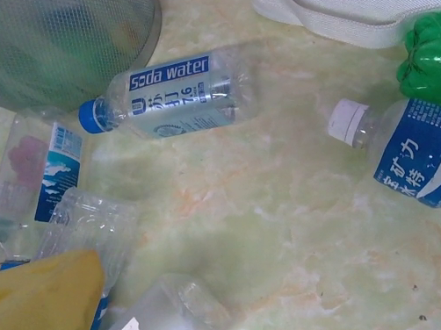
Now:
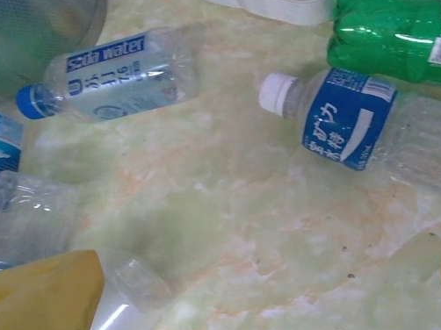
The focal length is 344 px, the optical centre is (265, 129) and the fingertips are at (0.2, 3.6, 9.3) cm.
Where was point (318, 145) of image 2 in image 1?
[393, 180]
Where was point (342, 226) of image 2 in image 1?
[412, 263]
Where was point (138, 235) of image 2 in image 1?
[196, 257]
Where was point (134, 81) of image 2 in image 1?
[198, 102]
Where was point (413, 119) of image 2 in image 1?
out of view
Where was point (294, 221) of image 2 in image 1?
[360, 254]
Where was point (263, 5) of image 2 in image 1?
[330, 27]
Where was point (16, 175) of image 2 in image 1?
[81, 193]
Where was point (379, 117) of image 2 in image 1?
out of view
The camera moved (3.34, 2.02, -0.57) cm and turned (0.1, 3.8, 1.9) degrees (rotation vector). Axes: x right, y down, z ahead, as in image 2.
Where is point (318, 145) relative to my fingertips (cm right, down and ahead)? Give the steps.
Same point in image 1: (393, 180)
Lens distortion: small
Corrected for the turn = (393, 180) rotated by (-0.1, -3.8, -1.9) degrees = (369, 176)
Shift in x = 369 − 318 = 51 px
Pixels from centre = 369 − 265 = 104 px
Depth = (focal length × move right − pixels from centre × move ahead) ÷ shift = (344 × 3.34 − 104 × (-0.57)) ÷ 51 = (1148.96 − (-59.28)) ÷ 51 = 1208.24 ÷ 51 = 23.7 cm
Right of the camera = (x − centre x) × depth ÷ focal length = (318 − 265) × 23.7 ÷ 344 = 3.7 cm
Down from the camera = (y − centre y) × depth ÷ focal length = (145 − 129) × 23.7 ÷ 344 = 1.1 cm
From the fingertips = (right, down, depth) − fingertips = (3.7, 1.1, 23.7) − (0.2, 3.6, 9.3) = (3.5, -2.5, 14.4) cm
Between the fingers? no
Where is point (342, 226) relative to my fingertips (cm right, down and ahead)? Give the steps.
Same point in image 1: (412, 263)
Lens distortion: small
Corrected for the turn = (412, 263) rotated by (-0.1, -3.8, -1.9) degrees = (390, 256)
Shift in x = 390 − 342 = 48 px
Pixels from centre = 390 − 265 = 125 px
Depth = (focal length × move right − pixels from centre × move ahead) ÷ shift = (344 × 3.34 − 125 × (-0.57)) ÷ 48 = (1148.96 − (-71.25)) ÷ 48 = 1220.21 ÷ 48 = 25.4 cm
Right of the camera = (x − centre x) × depth ÷ focal length = (342 − 265) × 25.4 ÷ 344 = 5.7 cm
Down from the camera = (y − centre y) × depth ÷ focal length = (226 − 129) × 25.4 ÷ 344 = 7.2 cm
From the fingertips = (right, down, depth) − fingertips = (5.7, 7.2, 25.4) − (0.2, 3.6, 9.3) = (5.5, 3.6, 16.1) cm
Between the fingers? no
